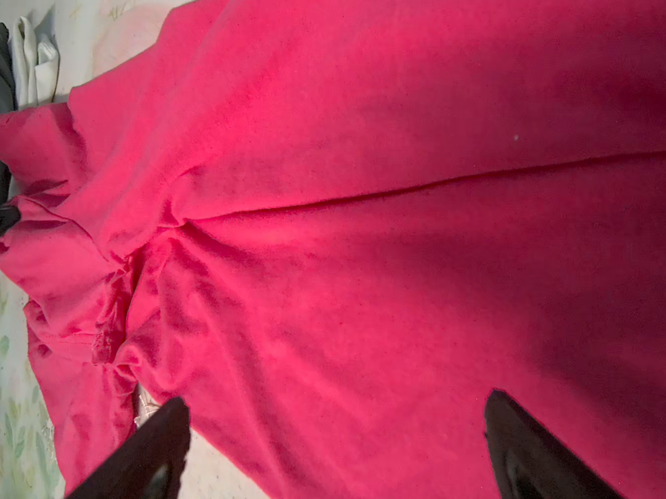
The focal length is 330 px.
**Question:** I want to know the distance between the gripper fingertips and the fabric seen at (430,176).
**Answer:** 82 millimeters

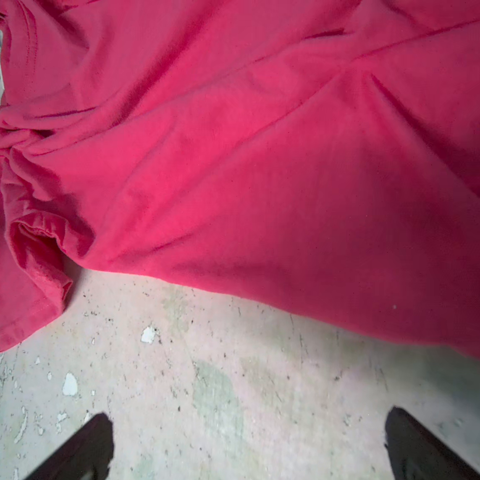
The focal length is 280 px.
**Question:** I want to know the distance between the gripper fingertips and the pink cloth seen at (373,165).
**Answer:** 108 millimeters

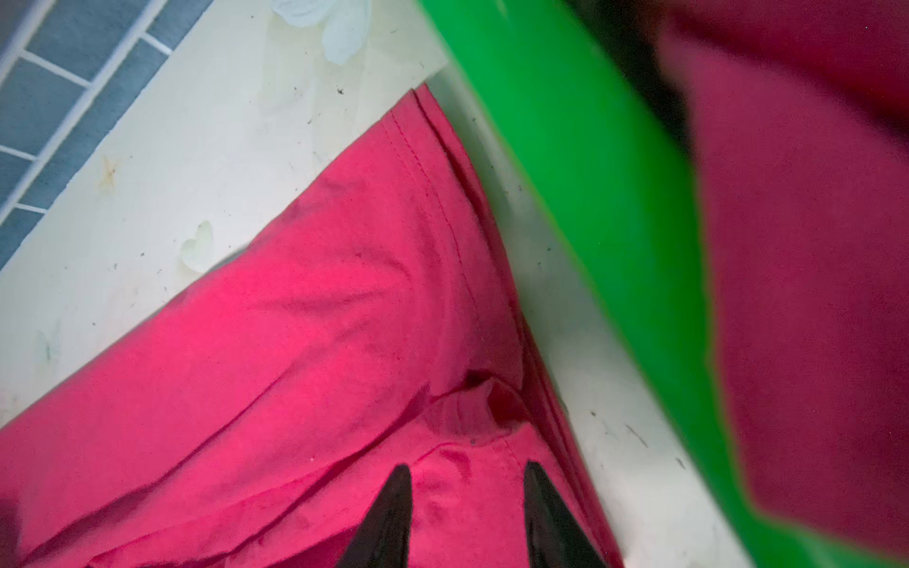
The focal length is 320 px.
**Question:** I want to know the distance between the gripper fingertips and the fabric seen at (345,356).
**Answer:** 82 millimeters

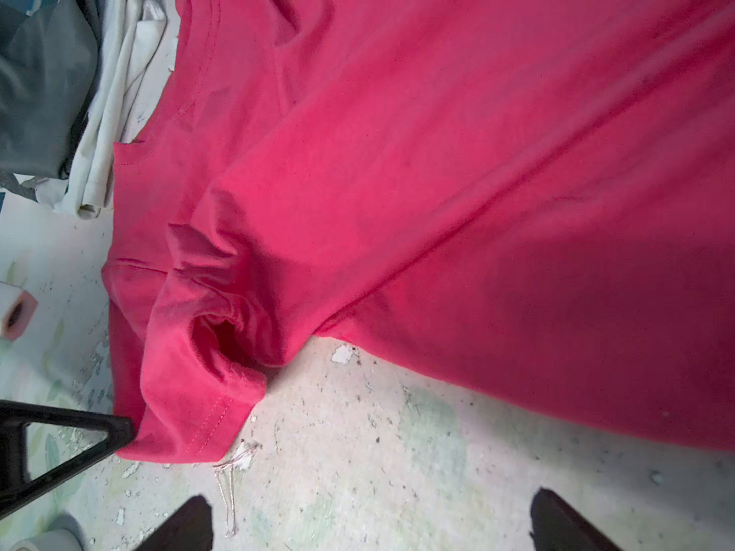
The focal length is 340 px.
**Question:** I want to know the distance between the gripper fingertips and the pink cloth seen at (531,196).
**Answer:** 143 millimeters

